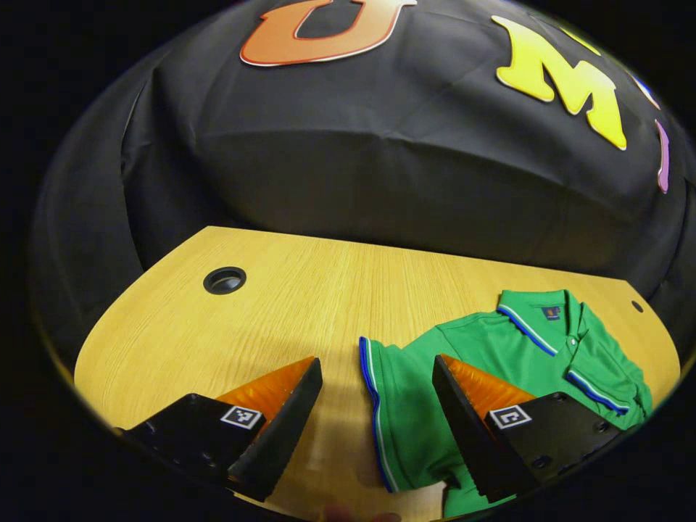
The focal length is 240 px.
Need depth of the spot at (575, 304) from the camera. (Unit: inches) 8.1 in
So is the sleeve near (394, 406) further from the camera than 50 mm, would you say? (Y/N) Y
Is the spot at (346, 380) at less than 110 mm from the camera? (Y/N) N
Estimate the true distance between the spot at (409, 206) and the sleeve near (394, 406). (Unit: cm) 27.5 cm
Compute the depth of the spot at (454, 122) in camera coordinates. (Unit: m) 0.229 m
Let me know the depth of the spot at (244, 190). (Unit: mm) 327 mm
